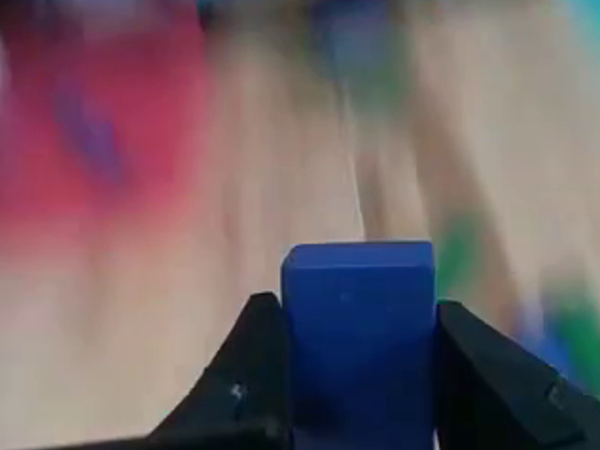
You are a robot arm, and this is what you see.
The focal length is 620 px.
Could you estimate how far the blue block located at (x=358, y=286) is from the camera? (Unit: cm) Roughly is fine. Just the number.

9

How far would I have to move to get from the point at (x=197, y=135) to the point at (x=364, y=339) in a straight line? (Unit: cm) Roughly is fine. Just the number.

48

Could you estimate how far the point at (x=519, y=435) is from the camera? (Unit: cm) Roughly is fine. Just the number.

6

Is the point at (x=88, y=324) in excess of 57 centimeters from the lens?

no

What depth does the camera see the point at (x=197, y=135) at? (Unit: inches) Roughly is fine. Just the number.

22

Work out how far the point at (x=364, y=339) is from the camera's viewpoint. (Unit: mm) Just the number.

93

